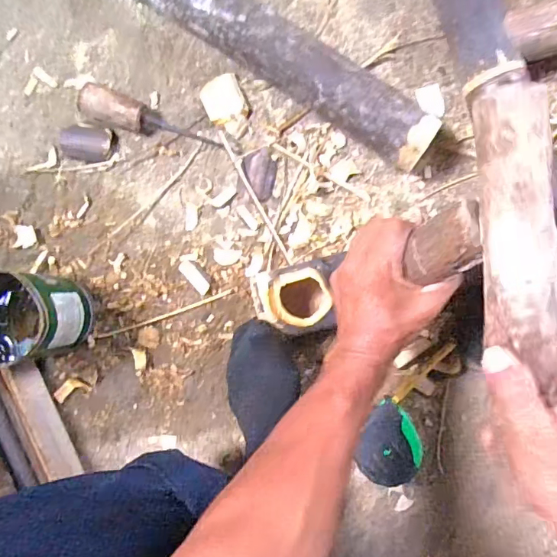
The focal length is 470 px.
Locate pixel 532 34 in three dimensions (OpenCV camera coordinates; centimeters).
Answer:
(27.5, -26.5, 50.4)

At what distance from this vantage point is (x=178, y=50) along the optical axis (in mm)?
605

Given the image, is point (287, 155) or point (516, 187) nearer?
point (516, 187)

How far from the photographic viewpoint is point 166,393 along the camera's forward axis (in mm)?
590

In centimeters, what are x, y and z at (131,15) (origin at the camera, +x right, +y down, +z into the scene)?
(-19.6, -35.2, 61.0)

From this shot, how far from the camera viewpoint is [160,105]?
0.601 meters

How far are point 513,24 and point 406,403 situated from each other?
0.442 metres

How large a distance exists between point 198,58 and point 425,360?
18.74 inches

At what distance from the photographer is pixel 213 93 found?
0.591 meters

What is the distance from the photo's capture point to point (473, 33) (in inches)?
20.32

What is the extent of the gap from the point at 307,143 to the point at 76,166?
0.995 feet

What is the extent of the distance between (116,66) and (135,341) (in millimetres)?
366

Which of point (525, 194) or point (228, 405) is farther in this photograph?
point (228, 405)

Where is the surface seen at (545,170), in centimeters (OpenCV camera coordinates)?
(17.7, -7.2, 31.2)

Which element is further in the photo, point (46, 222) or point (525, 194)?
point (46, 222)

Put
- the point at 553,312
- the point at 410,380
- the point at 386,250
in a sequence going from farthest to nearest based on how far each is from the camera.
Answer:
the point at 410,380 > the point at 386,250 > the point at 553,312

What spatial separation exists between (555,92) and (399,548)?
22.63 inches

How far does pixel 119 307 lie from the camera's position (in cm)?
59.4

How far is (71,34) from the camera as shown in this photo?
0.617 m

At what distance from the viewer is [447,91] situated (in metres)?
0.578

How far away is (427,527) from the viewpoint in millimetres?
552

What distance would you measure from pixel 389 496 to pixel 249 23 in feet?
1.876

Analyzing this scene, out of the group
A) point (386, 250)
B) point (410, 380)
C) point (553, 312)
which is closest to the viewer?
point (553, 312)
